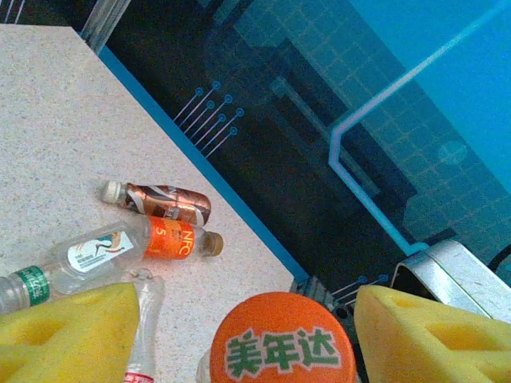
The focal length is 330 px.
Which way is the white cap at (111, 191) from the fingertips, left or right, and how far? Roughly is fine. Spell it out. left: nineteen centimetres
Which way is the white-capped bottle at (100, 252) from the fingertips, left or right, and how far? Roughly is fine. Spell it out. left: sixteen centimetres
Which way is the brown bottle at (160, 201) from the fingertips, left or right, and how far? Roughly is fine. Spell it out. left: thirteen centimetres
